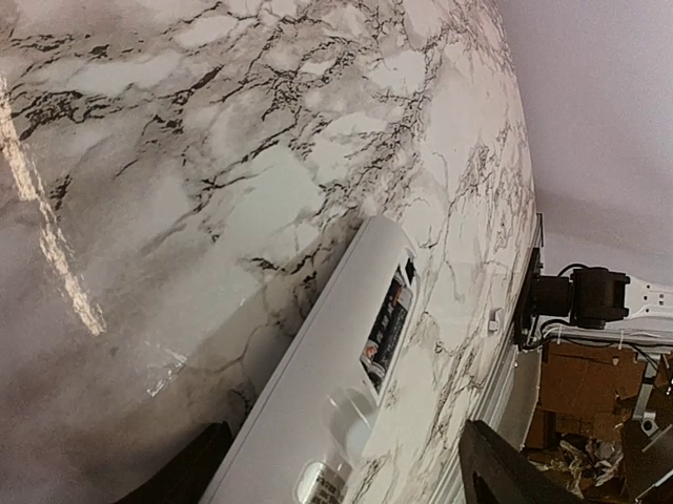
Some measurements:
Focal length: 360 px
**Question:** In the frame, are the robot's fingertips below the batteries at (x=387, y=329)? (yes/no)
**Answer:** Yes.

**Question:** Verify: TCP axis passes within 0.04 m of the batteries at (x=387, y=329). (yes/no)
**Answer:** Yes.

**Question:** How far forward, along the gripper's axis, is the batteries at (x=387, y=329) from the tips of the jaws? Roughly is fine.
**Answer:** 0.04 m.

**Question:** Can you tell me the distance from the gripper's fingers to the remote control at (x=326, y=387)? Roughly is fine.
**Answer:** 0.02 m.

